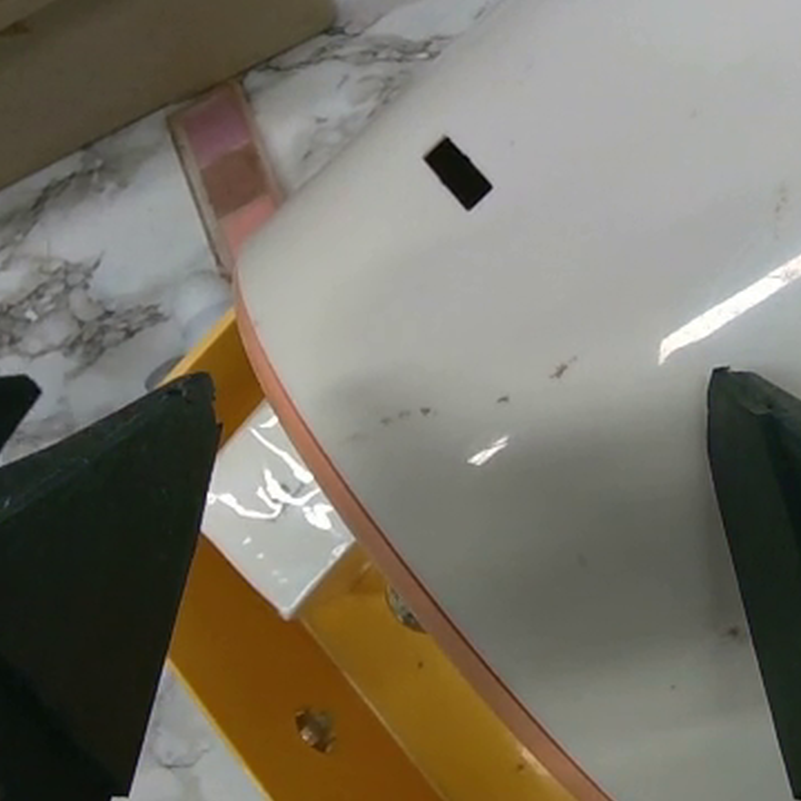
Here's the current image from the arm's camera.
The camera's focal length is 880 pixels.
<question>On which side, left or right, of the fingers is the yellow tray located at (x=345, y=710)?</question>
<answer>left</answer>
<question>I'd like the distance from the camera to the yellow tray. Report lengths in inches. Just the number.</question>
<answer>11.9</answer>
